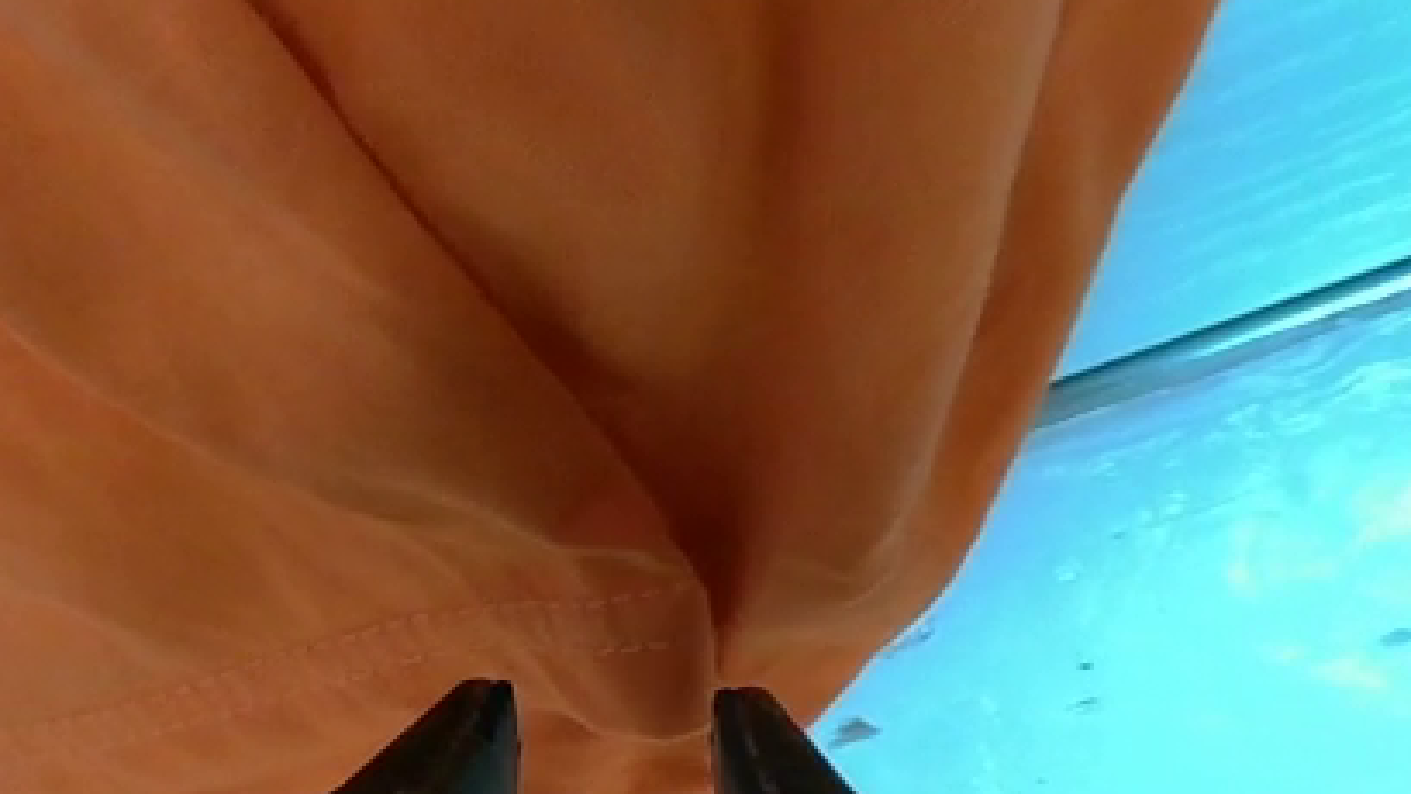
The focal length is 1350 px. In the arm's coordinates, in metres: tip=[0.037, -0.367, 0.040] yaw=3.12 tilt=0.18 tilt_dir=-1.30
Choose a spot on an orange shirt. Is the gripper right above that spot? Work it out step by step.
Orange shirt: pixel (239, 233)
Spot straight below the gripper: (612, 641)
Offset right in the image ≈ -0.032 m
Offset up in the image ≈ 0.052 m
Image right, in the arm's axes = (cos(yaw), sin(yaw)) = (cos(3.12), sin(3.12)) = (-1.000, 0.022)
Image up, in the arm's axes = (-sin(yaw), cos(yaw)) = (-0.022, -1.000)
Move = offset right × image right + offset up × image up = -0.032 × (-1.000, 0.022) + 0.052 × (-0.022, -1.000) = (0.031, -0.053) m
New position = tip + move = (0.037, -0.367) + (0.031, -0.053) = (0.068, -0.420) m
Distance to move = √(0.031² + (-0.053)²) = 0.061 m
Lined up (within 0.02 m)? 0.061 ≥ 0.02, so no
